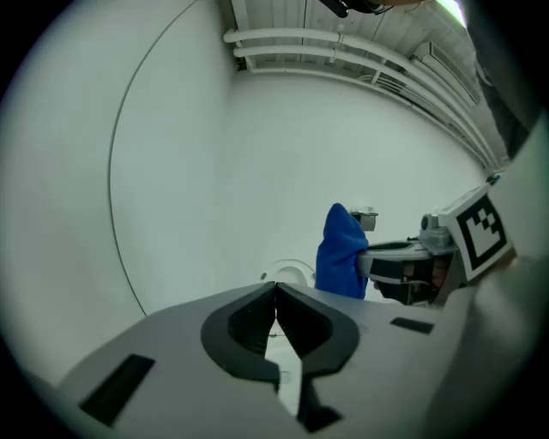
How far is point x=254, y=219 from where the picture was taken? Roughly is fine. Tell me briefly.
The camera is 933 millimeters from point x=254, y=219.
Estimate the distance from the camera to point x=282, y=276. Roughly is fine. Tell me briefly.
It's roughly 651 millimeters from the lens.
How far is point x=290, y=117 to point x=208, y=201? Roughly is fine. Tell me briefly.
About 960 millimeters apart.
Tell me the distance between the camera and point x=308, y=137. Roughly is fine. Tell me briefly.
Approximately 925 millimeters.
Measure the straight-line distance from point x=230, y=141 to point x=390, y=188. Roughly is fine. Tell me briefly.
~1429 millimeters
